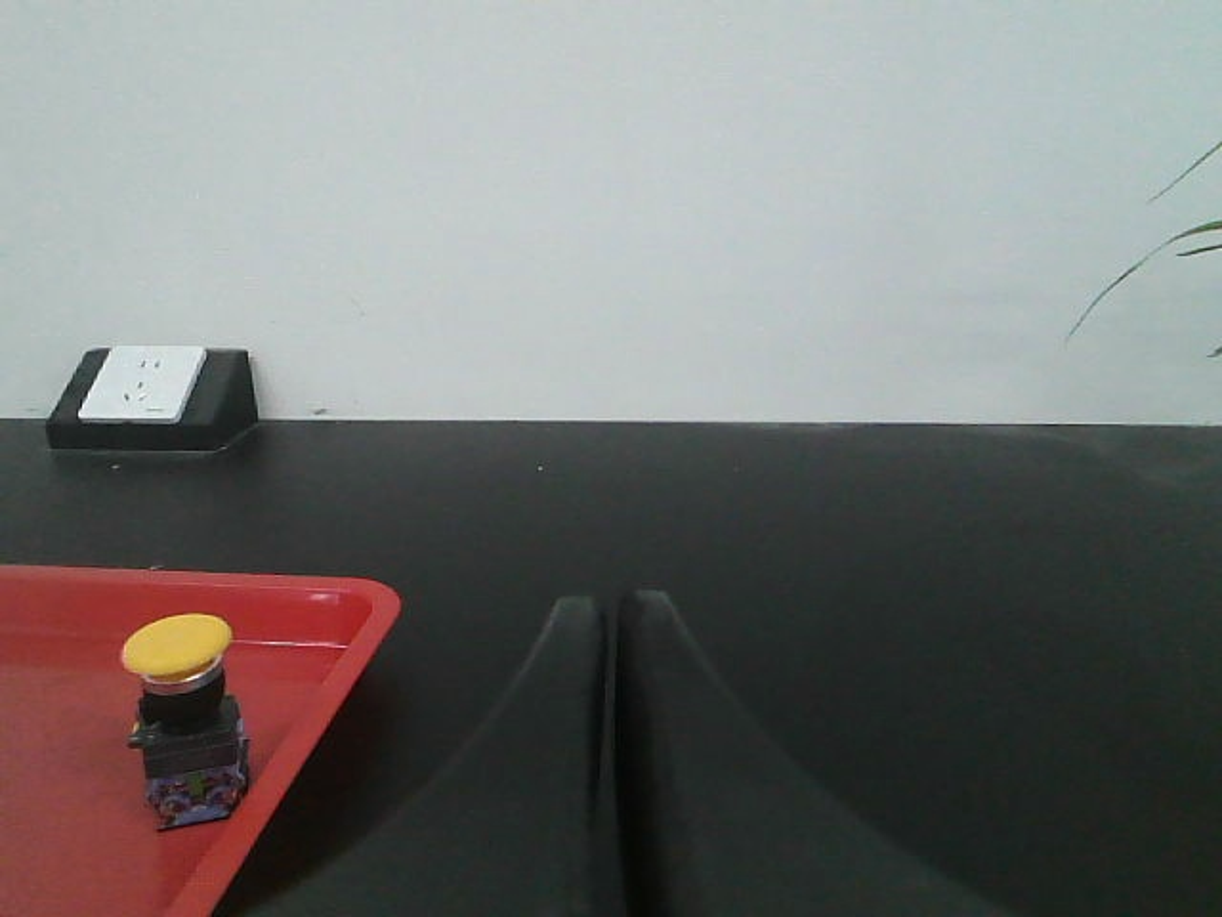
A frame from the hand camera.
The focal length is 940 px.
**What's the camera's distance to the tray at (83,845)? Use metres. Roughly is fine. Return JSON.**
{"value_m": 0.37}

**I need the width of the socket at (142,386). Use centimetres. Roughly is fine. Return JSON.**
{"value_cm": 9}

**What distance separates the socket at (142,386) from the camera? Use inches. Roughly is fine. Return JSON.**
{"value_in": 33}

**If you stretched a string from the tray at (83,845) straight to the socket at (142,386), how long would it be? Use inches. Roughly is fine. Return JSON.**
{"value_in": 21}

